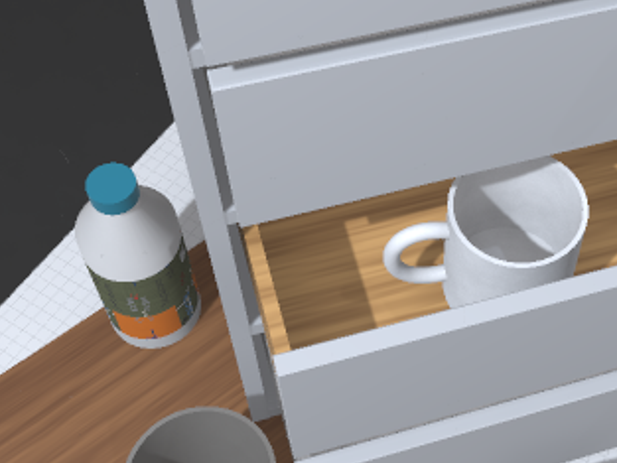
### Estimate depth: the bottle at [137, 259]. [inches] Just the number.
31.4

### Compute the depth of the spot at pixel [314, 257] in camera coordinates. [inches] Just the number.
30.1

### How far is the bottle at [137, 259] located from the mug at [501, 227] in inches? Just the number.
9.1

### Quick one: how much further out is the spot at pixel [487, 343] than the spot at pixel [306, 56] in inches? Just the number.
3.8

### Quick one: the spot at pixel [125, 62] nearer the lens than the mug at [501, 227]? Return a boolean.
false

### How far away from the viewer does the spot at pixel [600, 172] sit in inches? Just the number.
30.9

